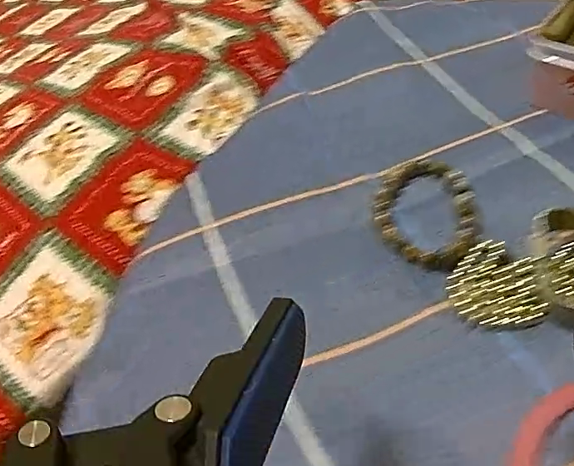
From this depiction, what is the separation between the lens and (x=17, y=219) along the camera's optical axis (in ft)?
1.00

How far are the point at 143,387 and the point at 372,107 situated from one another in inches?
8.44

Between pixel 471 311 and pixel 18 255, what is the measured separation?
26.0 cm

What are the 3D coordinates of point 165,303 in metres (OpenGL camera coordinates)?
(-0.056, -0.032, -0.228)

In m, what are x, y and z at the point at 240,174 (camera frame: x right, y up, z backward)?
(-0.026, 0.032, -0.284)

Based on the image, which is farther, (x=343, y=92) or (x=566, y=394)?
(x=343, y=92)

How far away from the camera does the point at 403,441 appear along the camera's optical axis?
6.66 inches

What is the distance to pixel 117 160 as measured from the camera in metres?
0.34

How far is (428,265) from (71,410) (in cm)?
17.9

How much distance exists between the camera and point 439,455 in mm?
162

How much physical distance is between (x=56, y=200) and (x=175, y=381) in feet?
0.57

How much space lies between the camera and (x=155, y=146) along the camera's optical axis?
344 millimetres

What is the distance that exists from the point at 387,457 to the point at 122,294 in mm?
139

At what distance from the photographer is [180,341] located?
0.696 feet

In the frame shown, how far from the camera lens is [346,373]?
193 millimetres

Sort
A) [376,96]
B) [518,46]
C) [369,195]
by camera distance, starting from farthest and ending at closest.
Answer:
[518,46] > [376,96] > [369,195]

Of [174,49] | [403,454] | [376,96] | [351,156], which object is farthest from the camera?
[174,49]

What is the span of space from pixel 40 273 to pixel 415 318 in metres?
0.21

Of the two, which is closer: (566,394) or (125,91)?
(566,394)

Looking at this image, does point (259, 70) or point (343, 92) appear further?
point (259, 70)

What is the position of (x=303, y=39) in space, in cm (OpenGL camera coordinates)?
(0.9, 16.3, -41.7)

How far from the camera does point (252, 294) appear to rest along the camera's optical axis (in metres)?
0.23

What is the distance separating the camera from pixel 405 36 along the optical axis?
37.0cm
